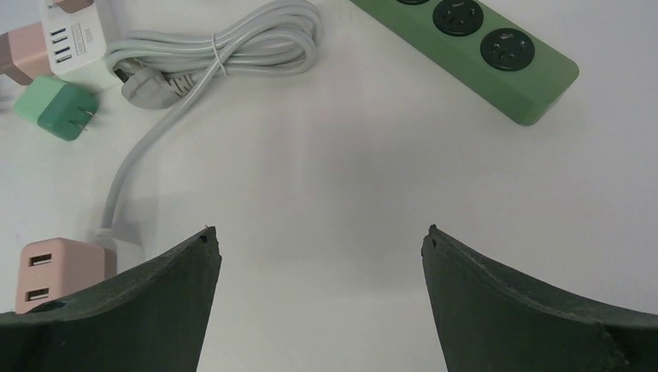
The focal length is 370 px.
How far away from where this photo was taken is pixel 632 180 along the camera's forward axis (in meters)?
0.252

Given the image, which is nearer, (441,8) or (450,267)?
(450,267)

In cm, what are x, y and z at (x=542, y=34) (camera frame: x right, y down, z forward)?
(17.2, -12.2, 29.8)

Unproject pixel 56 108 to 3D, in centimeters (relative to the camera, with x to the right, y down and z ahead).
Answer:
(-21.4, -6.1, 28.5)

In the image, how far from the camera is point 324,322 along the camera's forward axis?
0.781 feet

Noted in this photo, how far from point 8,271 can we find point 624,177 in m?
0.449

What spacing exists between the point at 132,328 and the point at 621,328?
89 millimetres

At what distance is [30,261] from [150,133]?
5.11 inches

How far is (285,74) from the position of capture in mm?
304

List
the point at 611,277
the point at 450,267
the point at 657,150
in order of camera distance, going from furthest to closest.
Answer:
the point at 657,150, the point at 611,277, the point at 450,267

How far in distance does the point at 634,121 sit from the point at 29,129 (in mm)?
480

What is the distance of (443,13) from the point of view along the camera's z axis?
0.911 feet

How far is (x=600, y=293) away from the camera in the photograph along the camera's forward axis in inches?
9.06

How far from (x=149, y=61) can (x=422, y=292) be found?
26.8cm

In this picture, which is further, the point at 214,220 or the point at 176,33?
the point at 176,33

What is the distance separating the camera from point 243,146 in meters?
0.287

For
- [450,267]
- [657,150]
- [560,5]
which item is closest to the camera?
[450,267]

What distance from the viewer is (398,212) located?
259 millimetres

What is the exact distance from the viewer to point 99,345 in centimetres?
6.7

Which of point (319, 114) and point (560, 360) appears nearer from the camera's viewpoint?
point (560, 360)

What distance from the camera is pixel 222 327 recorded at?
242mm

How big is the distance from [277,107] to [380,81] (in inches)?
3.36

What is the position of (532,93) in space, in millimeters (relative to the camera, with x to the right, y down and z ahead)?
(137, -62, 249)
